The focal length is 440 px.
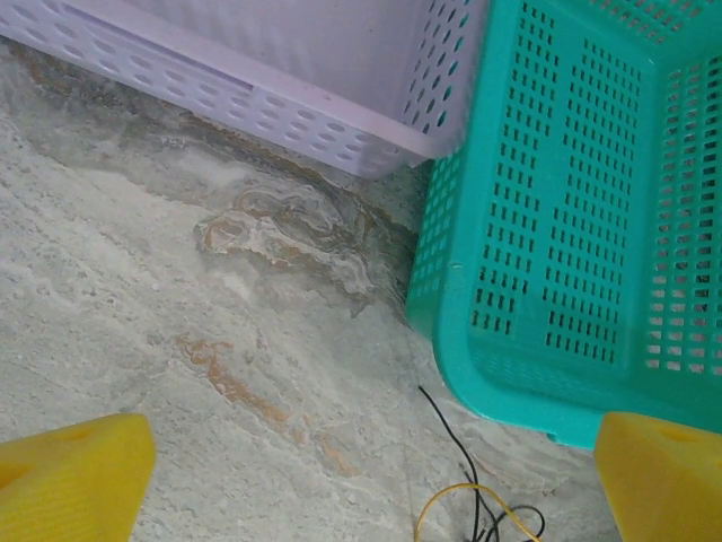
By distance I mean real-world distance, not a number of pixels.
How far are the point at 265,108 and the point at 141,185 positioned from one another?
7.7cm

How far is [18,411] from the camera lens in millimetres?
195

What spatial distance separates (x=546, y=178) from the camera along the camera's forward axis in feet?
1.057

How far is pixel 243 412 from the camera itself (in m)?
0.231

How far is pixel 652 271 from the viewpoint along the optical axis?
1.108 ft

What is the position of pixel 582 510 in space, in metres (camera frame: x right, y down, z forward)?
(0.152, 0.168, 0.307)

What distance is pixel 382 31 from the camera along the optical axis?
285 millimetres

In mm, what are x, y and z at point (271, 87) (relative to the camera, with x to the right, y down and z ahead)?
(-37, -71, 170)

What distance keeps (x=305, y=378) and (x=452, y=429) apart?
10.1cm

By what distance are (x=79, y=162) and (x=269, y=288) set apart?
111 millimetres

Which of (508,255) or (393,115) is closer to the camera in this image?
(393,115)

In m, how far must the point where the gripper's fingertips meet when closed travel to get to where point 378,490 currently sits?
0.185

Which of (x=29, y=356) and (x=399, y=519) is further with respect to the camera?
(x=399, y=519)

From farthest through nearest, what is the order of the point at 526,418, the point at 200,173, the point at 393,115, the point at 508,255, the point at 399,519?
the point at 508,255, the point at 393,115, the point at 399,519, the point at 200,173, the point at 526,418

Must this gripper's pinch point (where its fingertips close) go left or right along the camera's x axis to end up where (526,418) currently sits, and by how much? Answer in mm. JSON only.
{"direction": "right", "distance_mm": 61}

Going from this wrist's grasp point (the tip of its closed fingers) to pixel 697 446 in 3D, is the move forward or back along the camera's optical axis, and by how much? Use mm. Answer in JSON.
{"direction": "back", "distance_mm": 20}

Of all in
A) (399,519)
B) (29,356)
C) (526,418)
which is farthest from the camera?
(399,519)

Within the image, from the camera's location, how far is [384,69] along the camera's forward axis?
0.925 feet

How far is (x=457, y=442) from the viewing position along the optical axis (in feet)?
0.906

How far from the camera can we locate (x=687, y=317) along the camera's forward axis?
0.310 m

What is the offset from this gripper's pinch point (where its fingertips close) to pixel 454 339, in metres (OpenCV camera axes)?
(0.031, -0.010, 0.069)

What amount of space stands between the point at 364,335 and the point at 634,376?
0.699ft

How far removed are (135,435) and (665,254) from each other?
0.373 metres

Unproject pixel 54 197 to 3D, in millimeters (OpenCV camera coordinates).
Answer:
(-149, -36, 209)

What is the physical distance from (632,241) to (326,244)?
0.823ft

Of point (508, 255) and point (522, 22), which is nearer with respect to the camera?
point (508, 255)

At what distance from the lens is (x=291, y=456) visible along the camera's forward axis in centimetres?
23.8
